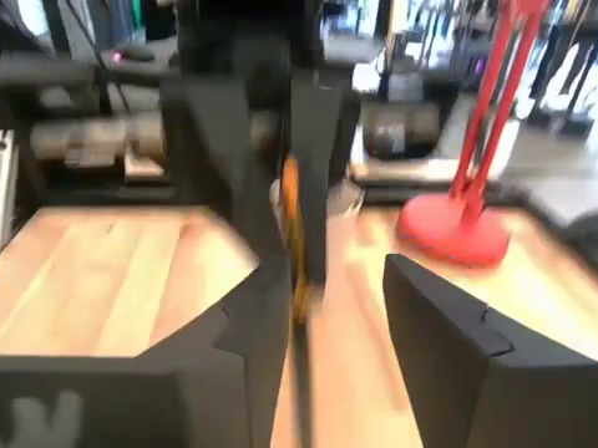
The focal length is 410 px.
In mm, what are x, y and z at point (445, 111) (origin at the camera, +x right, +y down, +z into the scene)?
(71, -54, 194)

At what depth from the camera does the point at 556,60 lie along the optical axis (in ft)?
12.504

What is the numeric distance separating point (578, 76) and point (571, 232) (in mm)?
4287

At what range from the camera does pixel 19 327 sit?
1.230 ft

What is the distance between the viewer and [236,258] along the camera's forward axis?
485mm

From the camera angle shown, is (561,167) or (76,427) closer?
(76,427)

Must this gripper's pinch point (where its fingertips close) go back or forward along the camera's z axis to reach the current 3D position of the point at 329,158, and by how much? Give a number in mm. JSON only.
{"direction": "forward", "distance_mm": 33}

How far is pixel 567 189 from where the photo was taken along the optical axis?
9.019 ft

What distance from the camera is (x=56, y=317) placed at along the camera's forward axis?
38.8cm

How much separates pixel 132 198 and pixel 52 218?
0.334 feet

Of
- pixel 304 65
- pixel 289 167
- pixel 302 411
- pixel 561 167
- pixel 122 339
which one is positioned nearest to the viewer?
pixel 289 167

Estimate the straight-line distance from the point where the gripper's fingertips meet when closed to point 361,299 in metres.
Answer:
0.341

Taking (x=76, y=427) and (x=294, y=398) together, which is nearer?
(x=76, y=427)

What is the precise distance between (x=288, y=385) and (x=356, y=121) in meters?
0.253

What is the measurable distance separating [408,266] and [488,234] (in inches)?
19.02

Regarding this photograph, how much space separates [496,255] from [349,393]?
280mm

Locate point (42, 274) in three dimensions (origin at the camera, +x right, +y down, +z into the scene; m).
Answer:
(-0.278, 0.055, 0.441)

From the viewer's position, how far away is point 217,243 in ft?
1.678

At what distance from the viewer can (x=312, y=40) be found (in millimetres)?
171

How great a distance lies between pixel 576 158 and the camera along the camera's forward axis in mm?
3290

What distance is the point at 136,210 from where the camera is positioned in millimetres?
563

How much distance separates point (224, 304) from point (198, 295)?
37.0 cm

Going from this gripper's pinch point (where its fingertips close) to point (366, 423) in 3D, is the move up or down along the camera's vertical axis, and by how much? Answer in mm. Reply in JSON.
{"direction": "down", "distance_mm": 138}

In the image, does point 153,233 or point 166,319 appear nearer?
point 166,319

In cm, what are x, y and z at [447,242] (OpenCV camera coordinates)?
(18.6, 2.3, 50.2)

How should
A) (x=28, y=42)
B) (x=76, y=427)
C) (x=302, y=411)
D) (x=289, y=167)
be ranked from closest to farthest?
(x=76, y=427) → (x=289, y=167) → (x=302, y=411) → (x=28, y=42)

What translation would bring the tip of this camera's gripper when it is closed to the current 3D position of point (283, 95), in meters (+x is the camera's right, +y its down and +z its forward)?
(-0.019, -0.072, 0.059)
